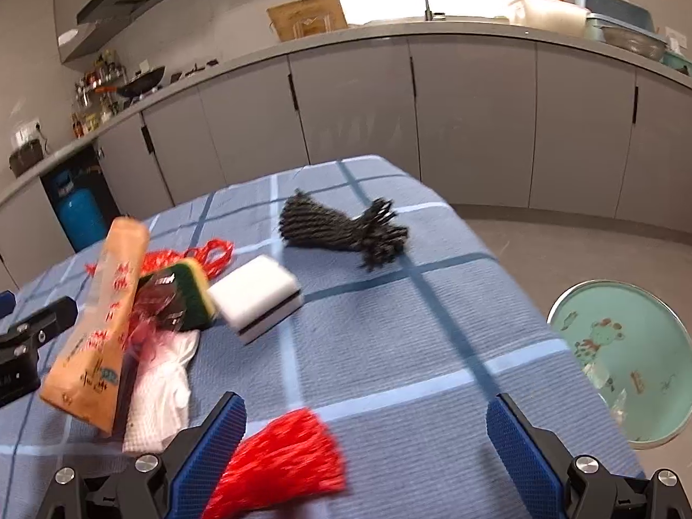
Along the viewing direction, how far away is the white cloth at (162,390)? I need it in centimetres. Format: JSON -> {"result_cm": 18}
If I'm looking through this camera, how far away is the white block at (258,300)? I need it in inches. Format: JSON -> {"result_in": 9}
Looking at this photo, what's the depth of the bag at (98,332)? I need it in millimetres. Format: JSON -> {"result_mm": 167}
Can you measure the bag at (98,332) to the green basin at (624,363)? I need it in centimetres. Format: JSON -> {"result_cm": 62}
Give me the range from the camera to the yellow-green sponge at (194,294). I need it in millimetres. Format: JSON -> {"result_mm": 228}
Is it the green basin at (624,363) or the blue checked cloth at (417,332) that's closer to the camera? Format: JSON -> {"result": "blue checked cloth"}
